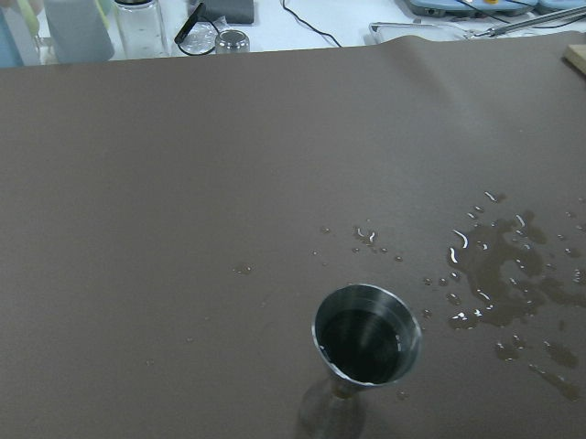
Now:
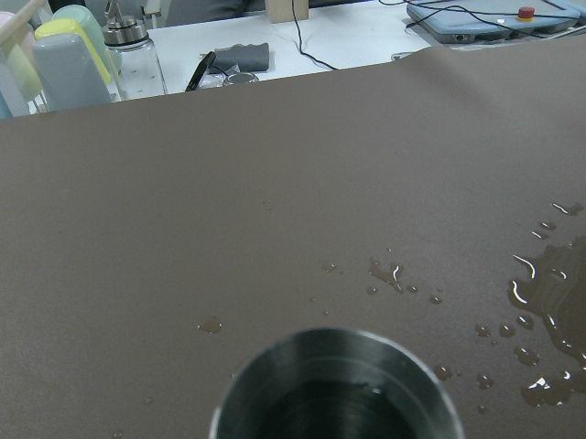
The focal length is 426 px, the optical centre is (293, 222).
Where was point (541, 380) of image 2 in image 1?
[461, 314]
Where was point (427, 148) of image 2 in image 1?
[399, 136]
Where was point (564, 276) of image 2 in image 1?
[485, 247]
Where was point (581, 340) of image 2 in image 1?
[490, 290]
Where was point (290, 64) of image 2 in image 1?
[274, 20]
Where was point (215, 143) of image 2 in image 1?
[226, 114]
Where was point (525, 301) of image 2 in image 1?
[457, 262]
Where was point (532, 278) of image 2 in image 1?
[464, 247]
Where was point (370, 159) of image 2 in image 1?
[355, 142]
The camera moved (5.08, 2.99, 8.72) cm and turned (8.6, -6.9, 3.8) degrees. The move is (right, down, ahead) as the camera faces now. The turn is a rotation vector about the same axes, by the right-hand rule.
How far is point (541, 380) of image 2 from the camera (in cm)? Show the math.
Same point in image 1: (461, 314)
Lens distortion: small
Without the rotation = (461, 314) rotated by (-8.6, 6.9, -3.8) degrees = (542, 377)
Disparity in y = 377 − 380 = -3 px, too small to triangulate
Depth by eye ≈ 20.3 cm
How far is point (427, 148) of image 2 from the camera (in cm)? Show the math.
Same point in image 1: (399, 136)
Lens distortion: small
Without the rotation = (399, 136) rotated by (-8.6, 6.9, -3.8) degrees = (449, 191)
Disparity in y = 191 − 148 = 43 px
Pixels from centre = 191 − 222 = -31 px
Depth = (focal length × move down − pixels from centre × move ahead) ÷ disparity = (426 × 2.99 − (-31) × 8.72) ÷ 43 = (1273.74 − (-270.32)) ÷ 43 = 1544.06 ÷ 43 = 35.9 cm
